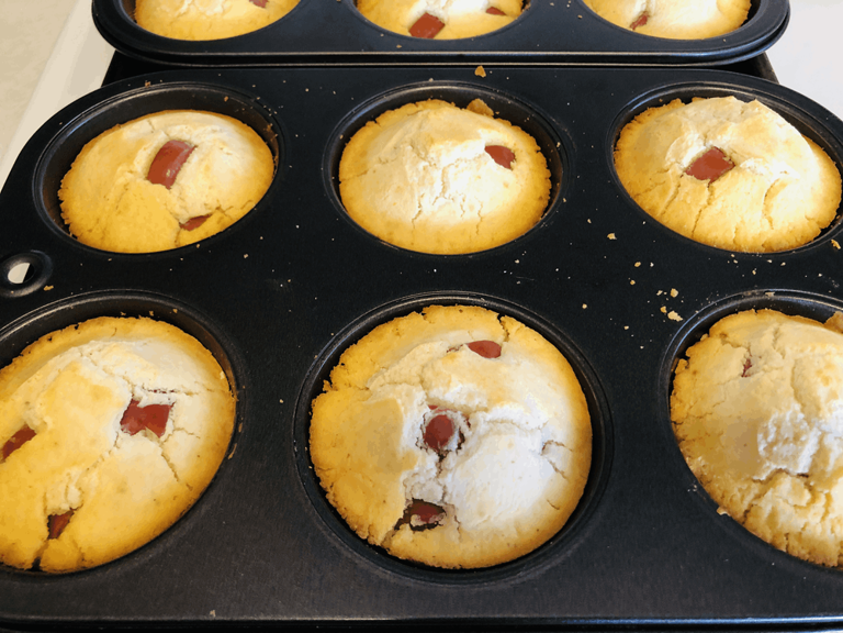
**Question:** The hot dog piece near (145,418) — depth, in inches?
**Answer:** 6.7 in

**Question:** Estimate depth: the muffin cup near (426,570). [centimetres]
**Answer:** 15.5 cm

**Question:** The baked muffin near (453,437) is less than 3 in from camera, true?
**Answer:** nope

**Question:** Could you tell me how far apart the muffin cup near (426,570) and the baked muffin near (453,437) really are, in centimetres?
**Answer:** 2.9 cm

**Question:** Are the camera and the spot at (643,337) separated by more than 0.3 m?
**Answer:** nope

